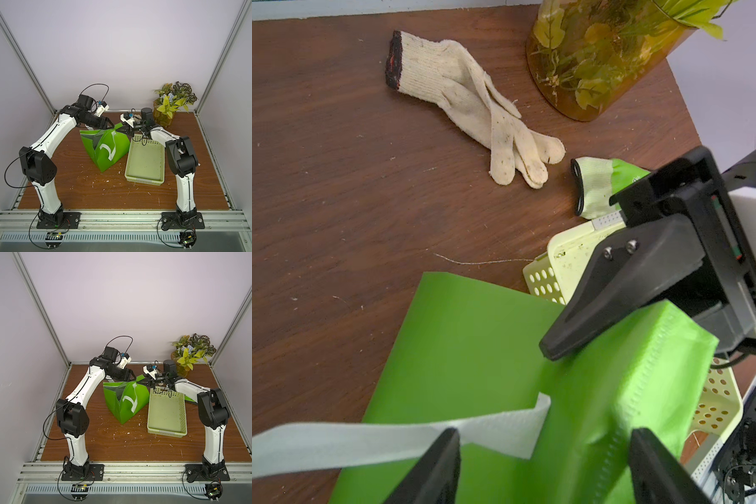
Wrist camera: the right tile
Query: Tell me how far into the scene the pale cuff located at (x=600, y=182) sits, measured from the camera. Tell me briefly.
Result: Depth: 401mm.
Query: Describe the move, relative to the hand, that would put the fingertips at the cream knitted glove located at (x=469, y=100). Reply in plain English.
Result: To get to the cream knitted glove located at (x=469, y=100): 83mm to the left, 105mm up and 312mm forward.
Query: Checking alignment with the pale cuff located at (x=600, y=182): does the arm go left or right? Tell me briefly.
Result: Right for the pale cuff located at (x=600, y=182).
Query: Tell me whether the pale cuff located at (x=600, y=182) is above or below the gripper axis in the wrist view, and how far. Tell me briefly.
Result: 11mm up.
